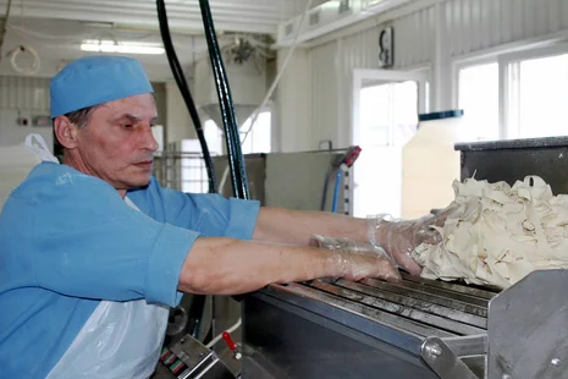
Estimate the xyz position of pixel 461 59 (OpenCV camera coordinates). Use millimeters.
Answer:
(1233, -905, 4865)

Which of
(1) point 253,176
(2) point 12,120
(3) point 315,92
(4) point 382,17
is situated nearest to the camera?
(1) point 253,176

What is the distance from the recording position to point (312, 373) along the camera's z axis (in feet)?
4.36

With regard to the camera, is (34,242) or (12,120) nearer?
(34,242)

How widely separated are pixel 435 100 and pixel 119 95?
4.03 meters

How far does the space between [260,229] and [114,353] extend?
18.3 inches

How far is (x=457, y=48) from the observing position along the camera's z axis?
16.1 feet

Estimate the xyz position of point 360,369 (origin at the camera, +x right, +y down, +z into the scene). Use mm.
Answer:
(124, 291, 1147)

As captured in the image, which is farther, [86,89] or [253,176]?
[253,176]

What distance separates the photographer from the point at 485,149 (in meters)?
1.50

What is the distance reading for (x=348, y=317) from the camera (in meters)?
1.02

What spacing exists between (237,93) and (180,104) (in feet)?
10.1

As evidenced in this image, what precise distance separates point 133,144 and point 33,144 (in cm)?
25

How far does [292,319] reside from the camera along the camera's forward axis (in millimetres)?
1390

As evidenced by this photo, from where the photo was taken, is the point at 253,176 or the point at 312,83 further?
the point at 312,83

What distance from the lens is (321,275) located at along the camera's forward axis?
130cm

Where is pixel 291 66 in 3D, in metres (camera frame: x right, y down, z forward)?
(0.08, -1.27, 7.30)

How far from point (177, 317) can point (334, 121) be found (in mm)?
4435

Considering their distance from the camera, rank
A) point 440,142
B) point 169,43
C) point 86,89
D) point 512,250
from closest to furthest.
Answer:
point 512,250
point 86,89
point 169,43
point 440,142

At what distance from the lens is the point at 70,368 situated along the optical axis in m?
1.36

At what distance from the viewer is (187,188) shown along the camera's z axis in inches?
298

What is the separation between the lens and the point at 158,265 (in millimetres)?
1175

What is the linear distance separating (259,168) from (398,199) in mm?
2541
